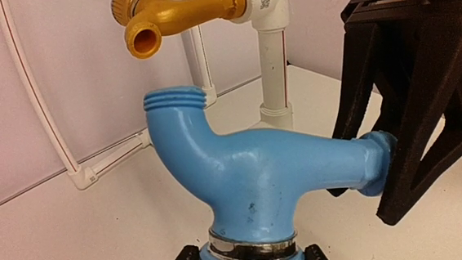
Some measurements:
Keeping the tap at column 149, row 16 where it is, which way must the blue faucet at column 253, row 174 be moved to reach it, right or left?
left
Which vertical image direction gets the gripper out of the way of the tap at column 149, row 16?
down
The blue faucet at column 253, row 174 stays put; to reach it, must the tap at column 149, row 16 move farther from the camera or closer to it?
closer
